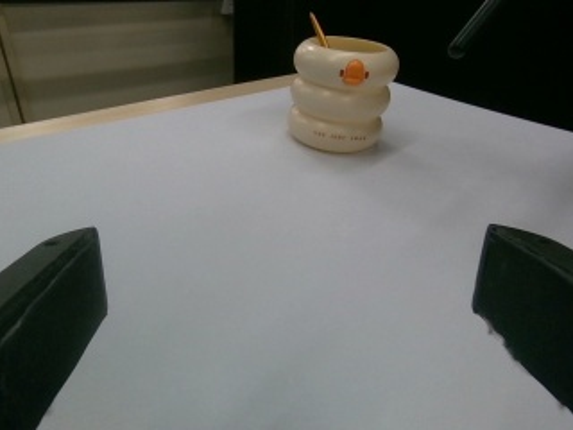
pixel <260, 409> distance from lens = 17.3 cm
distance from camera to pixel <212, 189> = 32.4 cm
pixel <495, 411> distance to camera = 18.9 cm
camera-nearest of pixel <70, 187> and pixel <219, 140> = pixel <70, 187>
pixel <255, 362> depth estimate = 19.2 cm
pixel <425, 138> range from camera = 46.7 cm
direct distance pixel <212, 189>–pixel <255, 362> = 16.9 cm
